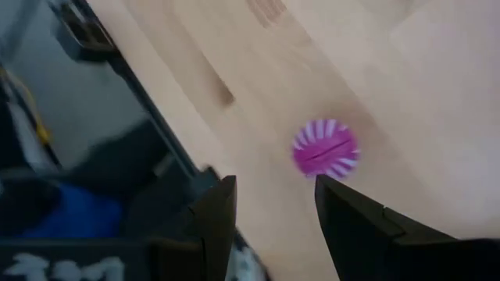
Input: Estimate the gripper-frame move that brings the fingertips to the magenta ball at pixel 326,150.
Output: Right by 1.9 inches, down by 0.8 inches, forward by 3.6 inches.
